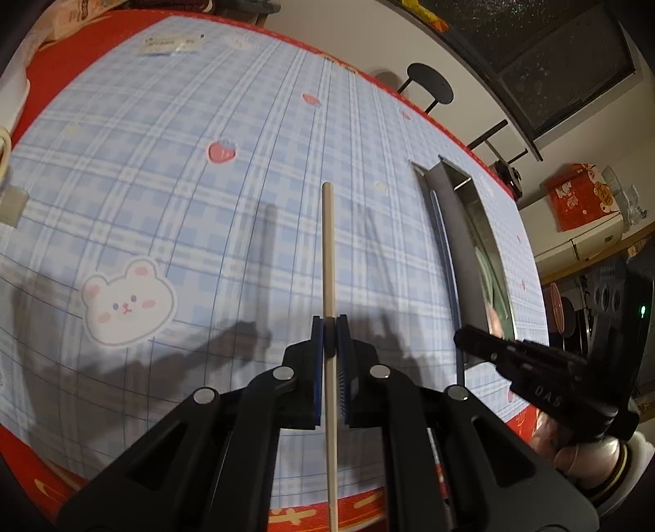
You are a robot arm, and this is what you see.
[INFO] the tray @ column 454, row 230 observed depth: 11.4 in
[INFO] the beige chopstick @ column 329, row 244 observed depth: 5.8 in
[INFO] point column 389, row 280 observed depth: 9.0 in
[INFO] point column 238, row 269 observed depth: 6.4 in
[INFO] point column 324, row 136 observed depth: 10.1 in
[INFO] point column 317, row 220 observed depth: 8.2 in
